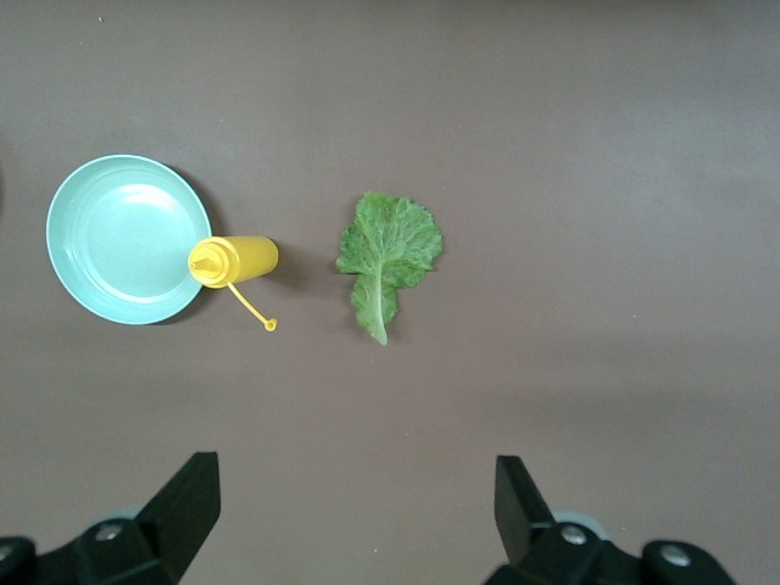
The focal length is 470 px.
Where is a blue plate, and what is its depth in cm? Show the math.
Position in the image: (126, 222)
Opposite edges: (111, 320), (141, 158)
Span in pixels = sqrt((141 - 111)**2 + (320 - 158)**2) = 165 px
Physical span ~ 19.6 cm
Depth = focal length * physical span / span in pixels = 470 * 19.6 / 165 = 55.8 cm
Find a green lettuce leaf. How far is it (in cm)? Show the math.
Position in the image: (391, 244)
Opposite edges: (352, 304), (415, 204)
Span in pixels = sqrt((415 - 352)**2 + (304 - 204)**2) = 118 px
Physical span ~ 13.9 cm
Depth = focal length * physical span / span in pixels = 470 * 13.9 / 118 = 55.4 cm
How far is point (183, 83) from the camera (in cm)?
54.6
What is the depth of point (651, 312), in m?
0.57
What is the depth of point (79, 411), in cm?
60.9
